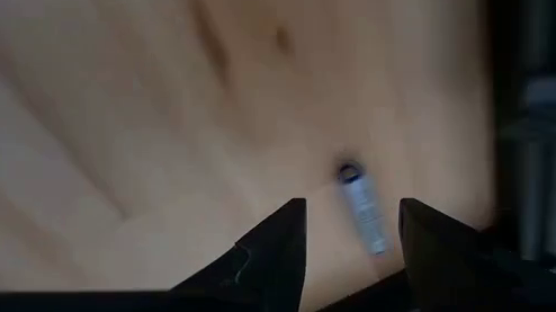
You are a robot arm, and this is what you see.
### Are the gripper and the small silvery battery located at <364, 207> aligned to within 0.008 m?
No.

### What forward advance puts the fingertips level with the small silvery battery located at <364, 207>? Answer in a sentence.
In the gripper's forward direction, the gap from the tips to the small silvery battery located at <364, 207> measures 3.3 cm.

